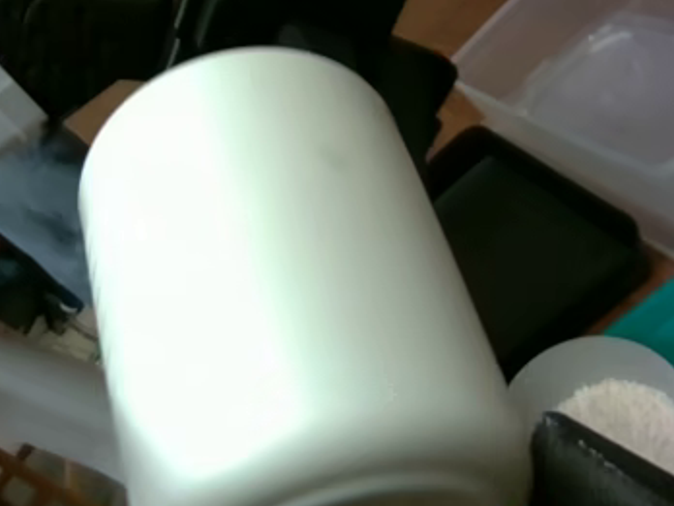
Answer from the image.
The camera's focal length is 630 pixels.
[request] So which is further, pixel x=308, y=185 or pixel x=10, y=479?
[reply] Pixel x=10, y=479.
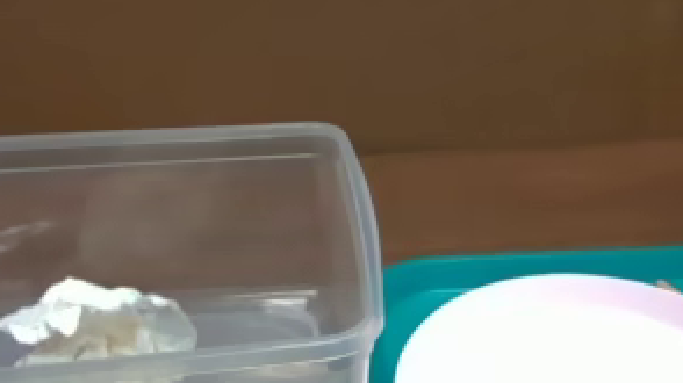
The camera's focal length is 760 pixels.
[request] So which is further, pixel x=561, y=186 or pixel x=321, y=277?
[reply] Pixel x=561, y=186.
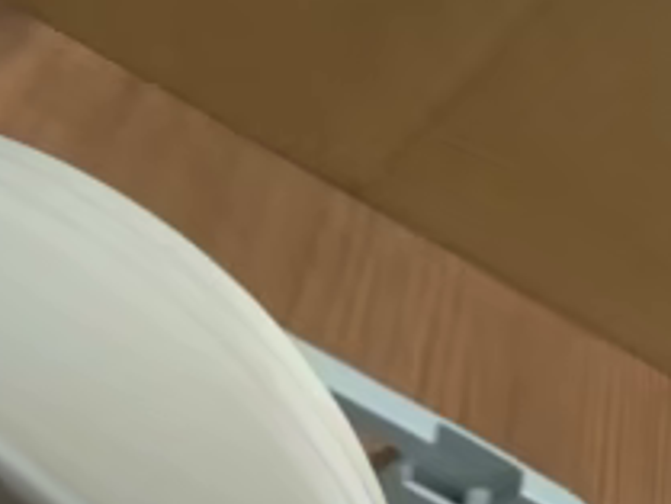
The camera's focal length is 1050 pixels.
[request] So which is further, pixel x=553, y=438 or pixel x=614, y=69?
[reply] Pixel x=553, y=438.
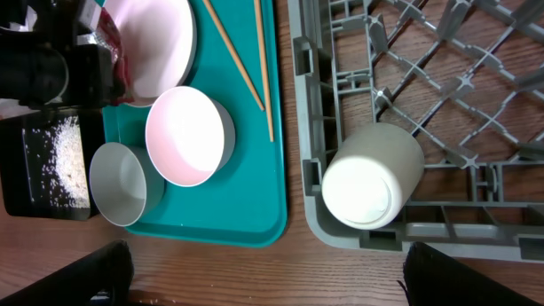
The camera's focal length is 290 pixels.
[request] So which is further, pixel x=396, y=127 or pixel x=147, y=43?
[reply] Pixel x=147, y=43.
